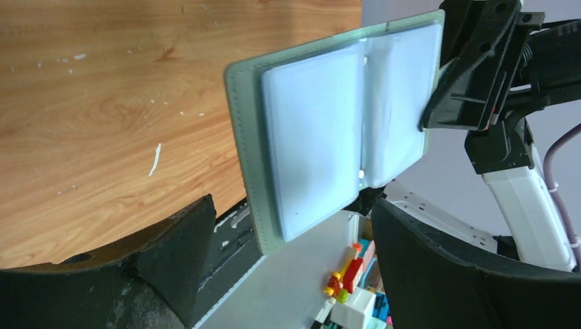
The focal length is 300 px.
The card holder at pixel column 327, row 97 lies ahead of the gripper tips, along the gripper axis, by 3.3cm.
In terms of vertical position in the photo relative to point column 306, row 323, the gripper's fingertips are further up.
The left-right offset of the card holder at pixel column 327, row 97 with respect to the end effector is 1.6cm to the right.
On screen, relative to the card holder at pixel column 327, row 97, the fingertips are lower.
